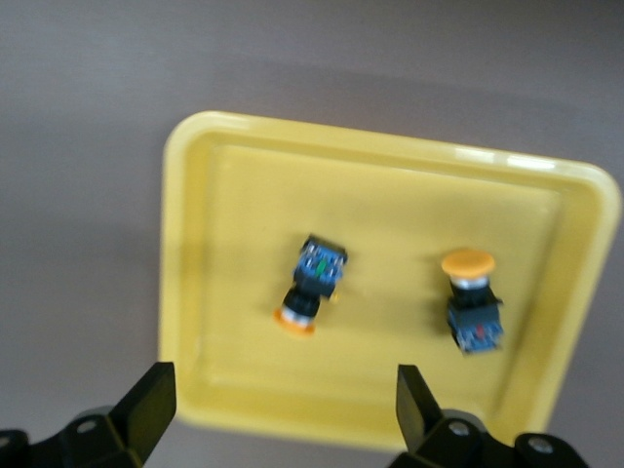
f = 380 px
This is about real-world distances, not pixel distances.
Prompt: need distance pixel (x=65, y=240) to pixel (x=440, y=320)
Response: about 0.328m

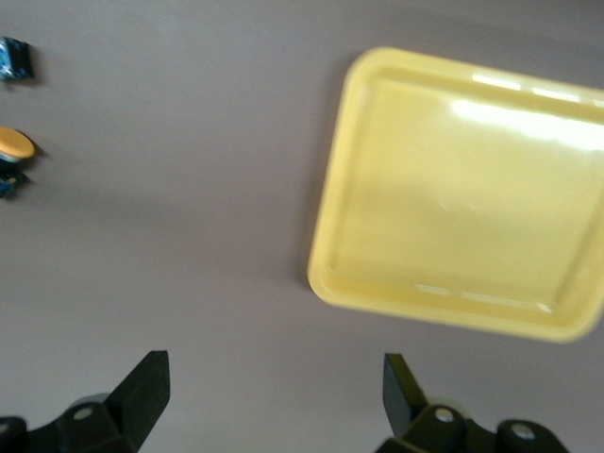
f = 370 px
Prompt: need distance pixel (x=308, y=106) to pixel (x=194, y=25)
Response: about 0.132m

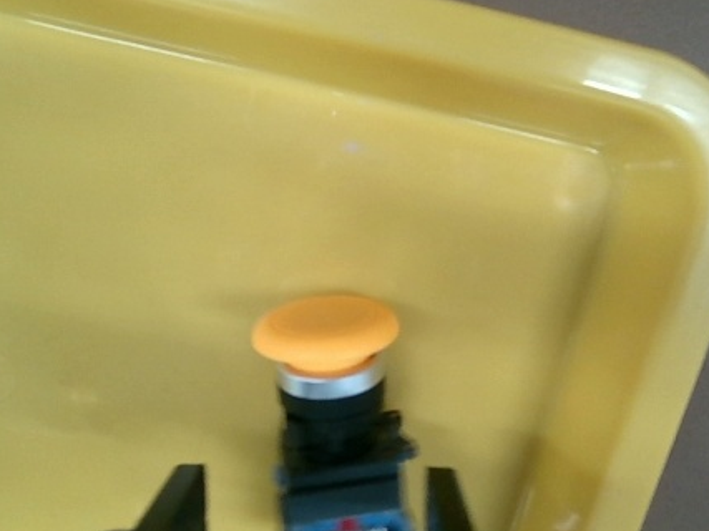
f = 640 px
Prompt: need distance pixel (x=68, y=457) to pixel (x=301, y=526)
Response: about 0.083m

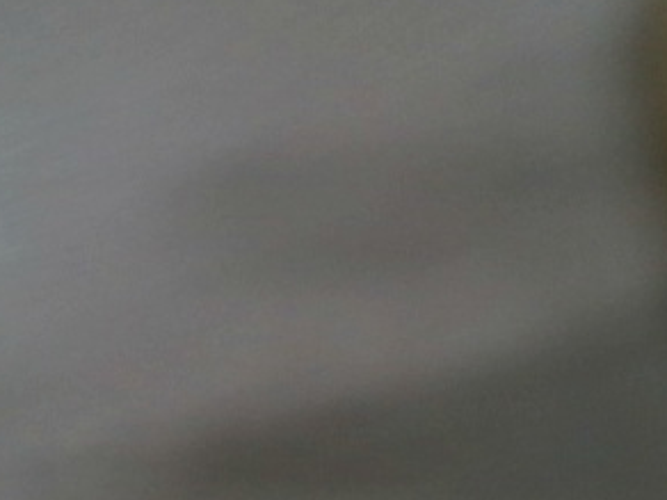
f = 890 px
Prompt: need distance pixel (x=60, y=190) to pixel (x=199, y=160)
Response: about 0.035m

